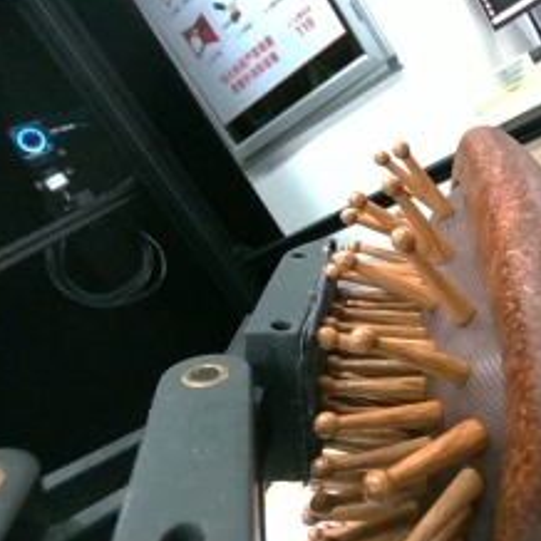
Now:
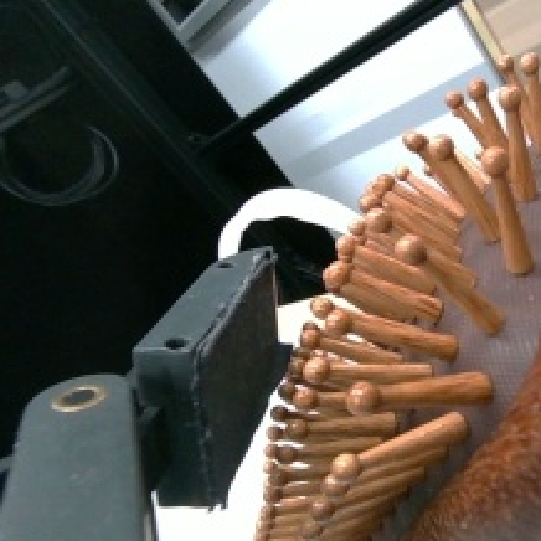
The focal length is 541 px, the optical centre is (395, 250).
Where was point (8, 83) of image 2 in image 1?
[79, 191]
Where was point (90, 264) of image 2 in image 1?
[125, 366]
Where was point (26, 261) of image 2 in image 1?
[65, 360]
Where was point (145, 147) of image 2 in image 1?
[192, 255]
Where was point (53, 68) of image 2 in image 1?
[120, 179]
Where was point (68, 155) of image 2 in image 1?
[120, 259]
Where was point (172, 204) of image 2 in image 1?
[210, 311]
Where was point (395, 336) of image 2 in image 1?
moved
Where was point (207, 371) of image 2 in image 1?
on the gripper
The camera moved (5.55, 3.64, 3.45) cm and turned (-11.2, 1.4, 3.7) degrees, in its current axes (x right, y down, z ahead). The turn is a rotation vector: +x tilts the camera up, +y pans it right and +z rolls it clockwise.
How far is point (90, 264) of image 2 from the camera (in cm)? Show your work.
Match in image 1: (125, 366)
Lens distortion: small
With the camera's turn undone = (125, 366) rotated by (11.2, -1.4, -3.7) degrees = (120, 277)
Parallax in x = 120 - 90 = 30 px
Pixels from centre = 120 - 395 = -275 px
Depth = (focal length × move right - pixels from centre × move ahead) / parallax = (541 × 5.55 - (-275) × 3.45) / 30 = (3002.55 - (-948.75)) / 30 = 3951.3 / 30 = 131.7 cm
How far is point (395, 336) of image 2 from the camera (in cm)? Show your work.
Match in image 1: it moved, so can't triangulate
Depth ≈ 6.6 cm
